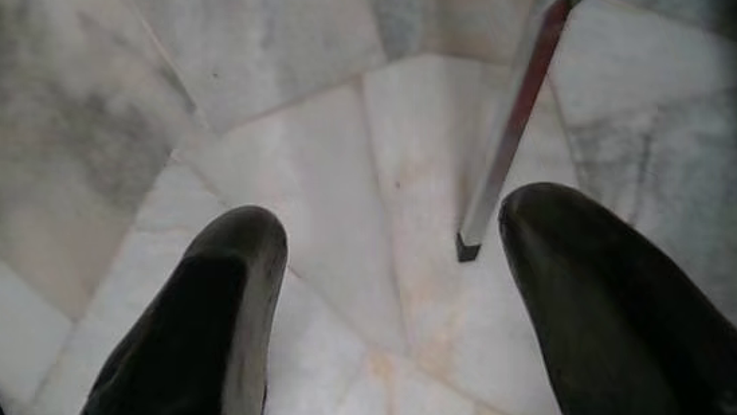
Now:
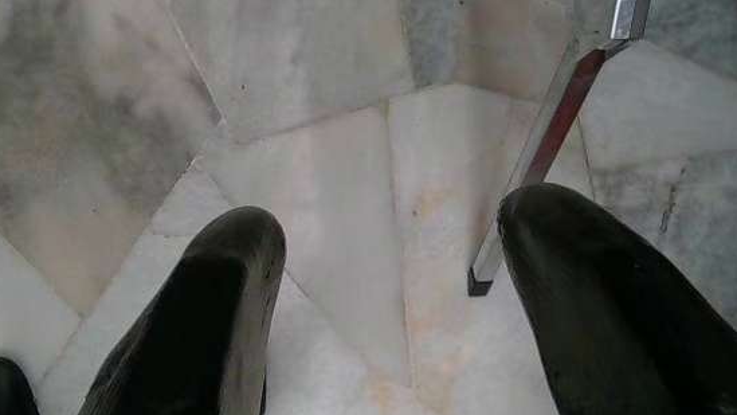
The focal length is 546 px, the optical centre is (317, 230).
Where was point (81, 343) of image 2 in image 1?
[76, 347]
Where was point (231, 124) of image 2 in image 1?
[207, 113]
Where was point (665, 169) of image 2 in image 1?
[637, 120]
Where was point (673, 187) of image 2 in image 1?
[647, 137]
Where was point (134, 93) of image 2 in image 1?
[106, 91]
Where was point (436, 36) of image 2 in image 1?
[403, 8]
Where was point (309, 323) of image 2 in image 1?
[304, 304]
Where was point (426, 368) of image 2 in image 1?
[423, 338]
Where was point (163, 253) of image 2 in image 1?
[150, 249]
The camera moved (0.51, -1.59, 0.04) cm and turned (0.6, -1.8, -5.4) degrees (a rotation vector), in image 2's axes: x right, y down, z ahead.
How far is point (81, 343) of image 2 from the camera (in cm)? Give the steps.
In image 1: (76, 347)
Lens distortion: small
With the camera's turn undone = (76, 347) rotated by (-0.6, 1.8, 5.4) degrees = (86, 329)
Parallax in y = 329 - 343 = -14 px
Pixels from centre = 329 - 230 = 99 px
Depth = (focal length * move down - pixels from centre * move ahead) / parallax = (546 * (-1.59) - 99 * 0.04) / (-14) = (-868.14 - 3.96) / (-14) = -872.1 / (-14) = 62.3 cm
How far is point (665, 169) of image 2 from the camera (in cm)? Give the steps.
In image 1: (637, 120)
Lens distortion: small
With the camera's turn undone = (637, 120) rotated by (-0.6, 1.8, 5.4) degrees = (669, 156)
Parallax in y = 156 - 169 = -13 px
Pixels from centre = 156 - 230 = -74 px
Depth = (focal length * move down - pixels from centre * move ahead) / parallax = (546 * (-1.59) - (-74) * 0.04) / (-13) = (-868.14 - (-2.96)) / (-13) = -865.18 / (-13) = 66.6 cm
